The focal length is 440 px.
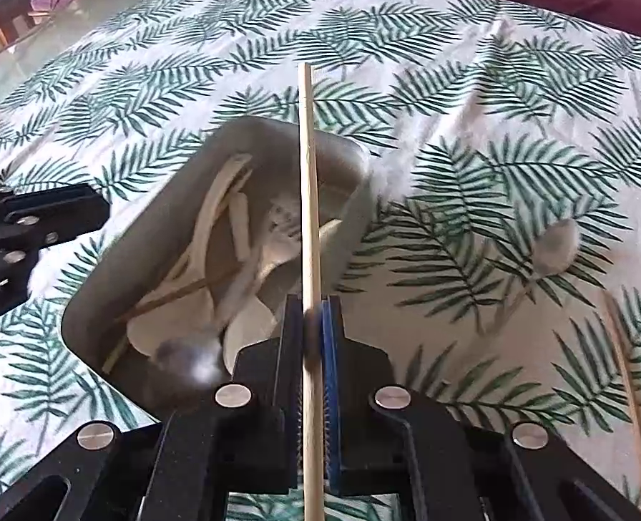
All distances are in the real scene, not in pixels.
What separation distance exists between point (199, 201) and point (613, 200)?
32.4cm

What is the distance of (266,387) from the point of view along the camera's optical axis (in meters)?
0.09

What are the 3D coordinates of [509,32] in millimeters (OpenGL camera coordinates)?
(232, 268, -446)

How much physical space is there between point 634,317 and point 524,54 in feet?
1.06

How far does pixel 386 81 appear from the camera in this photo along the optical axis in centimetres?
40.5

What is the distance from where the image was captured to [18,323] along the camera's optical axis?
0.950 ft

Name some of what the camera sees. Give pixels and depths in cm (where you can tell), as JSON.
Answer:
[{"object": "tablecloth", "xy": [564, 76], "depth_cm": 39.1}, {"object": "spoon", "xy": [554, 248], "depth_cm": 27.5}, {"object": "chopstick", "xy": [310, 177]}]

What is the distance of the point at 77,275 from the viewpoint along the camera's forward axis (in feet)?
1.02

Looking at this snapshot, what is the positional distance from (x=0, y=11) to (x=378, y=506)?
6.499 ft

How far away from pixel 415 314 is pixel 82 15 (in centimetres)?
81.0

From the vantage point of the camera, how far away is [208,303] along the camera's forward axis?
0.877 feet

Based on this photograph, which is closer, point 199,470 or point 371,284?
point 199,470

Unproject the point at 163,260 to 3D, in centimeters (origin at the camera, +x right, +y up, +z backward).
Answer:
(-10.9, -0.2, -29.3)

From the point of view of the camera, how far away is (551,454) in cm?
6.6

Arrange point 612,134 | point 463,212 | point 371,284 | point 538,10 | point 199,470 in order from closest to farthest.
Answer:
point 199,470, point 371,284, point 463,212, point 612,134, point 538,10

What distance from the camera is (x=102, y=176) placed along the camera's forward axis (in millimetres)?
374

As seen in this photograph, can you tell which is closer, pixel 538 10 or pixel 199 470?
pixel 199 470

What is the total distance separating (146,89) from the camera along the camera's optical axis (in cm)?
44.8
